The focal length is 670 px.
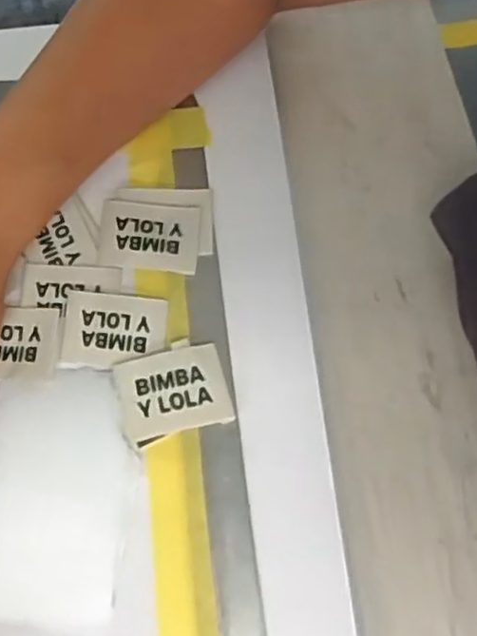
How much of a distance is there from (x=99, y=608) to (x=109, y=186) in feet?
0.612

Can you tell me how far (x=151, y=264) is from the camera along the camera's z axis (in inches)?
12.71

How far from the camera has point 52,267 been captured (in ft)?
1.058

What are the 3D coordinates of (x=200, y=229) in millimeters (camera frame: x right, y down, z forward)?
(-20, -45, 331)

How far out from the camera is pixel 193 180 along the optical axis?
0.339 meters

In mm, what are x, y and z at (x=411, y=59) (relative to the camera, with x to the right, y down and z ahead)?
(97, -148, 380)

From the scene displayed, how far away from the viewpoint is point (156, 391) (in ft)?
1.019

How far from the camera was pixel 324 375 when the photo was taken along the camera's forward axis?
1.108 feet

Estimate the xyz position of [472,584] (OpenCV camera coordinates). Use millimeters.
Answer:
(92, 104, 329)

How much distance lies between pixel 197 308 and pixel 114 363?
4.7 cm

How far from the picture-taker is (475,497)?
33.4 cm

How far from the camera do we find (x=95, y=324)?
31.8 cm

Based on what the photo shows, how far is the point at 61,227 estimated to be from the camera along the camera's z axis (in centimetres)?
32.8

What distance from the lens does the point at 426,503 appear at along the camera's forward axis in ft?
1.087

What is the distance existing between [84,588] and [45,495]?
38 millimetres

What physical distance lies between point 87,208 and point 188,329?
0.261ft
